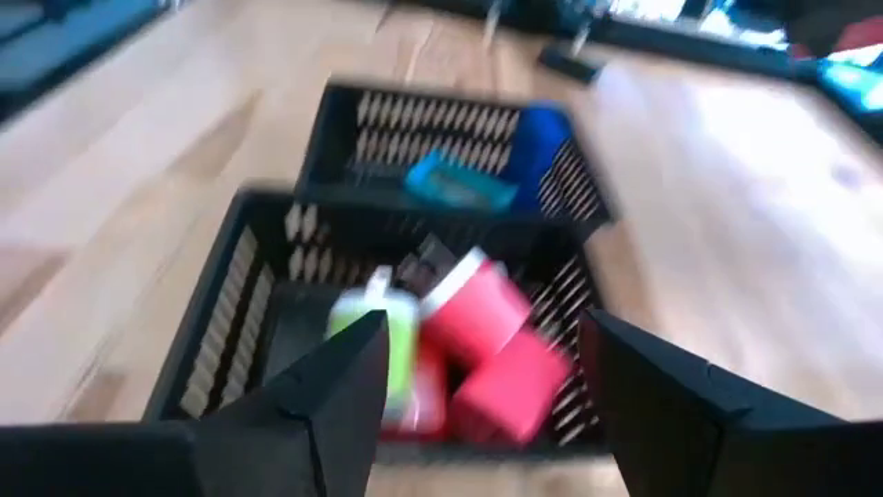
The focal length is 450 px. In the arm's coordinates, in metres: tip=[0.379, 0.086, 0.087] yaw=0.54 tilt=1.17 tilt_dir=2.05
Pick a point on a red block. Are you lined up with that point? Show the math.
Red block: pixel (501, 405)
Going straight down, the gripper lands at: (446, 472)
Error right in the image ≈ 0.015 m
Error up in the image ≈ 0.010 m
Image right, in the arm's axes = (cos(yaw), sin(yaw)) = (cos(0.54), sin(0.54)) = (0.858, 0.514)
Image up, in the arm's axes = (-sin(yaw), cos(yaw)) = (-0.514, 0.858)
Move = error right * image right + error up * image up = 0.015 * (0.858, 0.514) + 0.010 * (-0.514, 0.858) = (0.008, 0.016) m
Goal = tip + move = (0.379, 0.086) + (0.008, 0.016) = (0.387, 0.102) m
Distance to move = sqrt(0.008^2 + 0.016^2) = 0.018 m
Lined up (within 0.02 m)? 0.018 < 0.02, so yes
